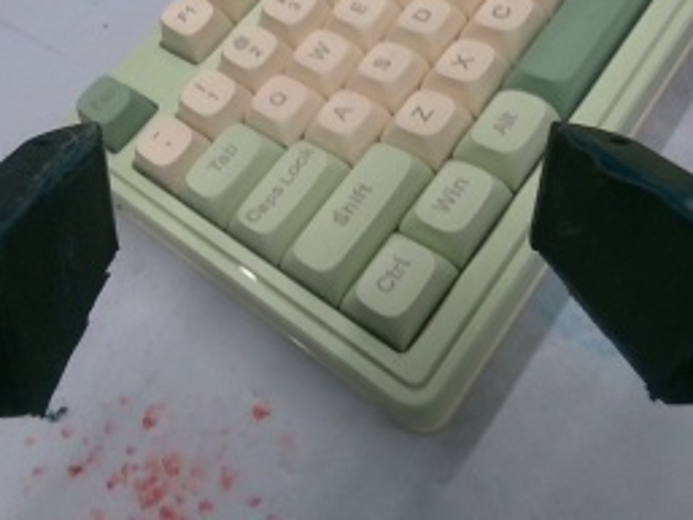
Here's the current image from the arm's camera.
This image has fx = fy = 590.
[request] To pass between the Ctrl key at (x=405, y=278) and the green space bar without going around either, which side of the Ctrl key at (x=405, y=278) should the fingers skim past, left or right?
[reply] Right
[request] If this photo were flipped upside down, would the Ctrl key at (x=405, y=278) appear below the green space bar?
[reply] No
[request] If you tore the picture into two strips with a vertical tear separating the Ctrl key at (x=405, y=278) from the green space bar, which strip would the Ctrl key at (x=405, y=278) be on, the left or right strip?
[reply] Left
